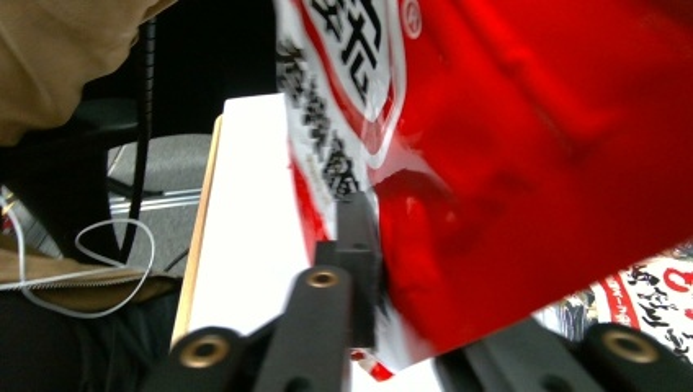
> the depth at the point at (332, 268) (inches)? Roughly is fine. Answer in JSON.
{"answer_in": 3}
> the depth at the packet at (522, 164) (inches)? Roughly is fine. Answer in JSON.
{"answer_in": 2}
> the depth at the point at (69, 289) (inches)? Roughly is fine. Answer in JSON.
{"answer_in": 11}
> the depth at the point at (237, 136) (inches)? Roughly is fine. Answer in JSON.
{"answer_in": 15}
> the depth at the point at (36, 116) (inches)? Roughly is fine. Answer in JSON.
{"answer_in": 12}
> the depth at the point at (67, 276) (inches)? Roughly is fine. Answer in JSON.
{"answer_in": 11}
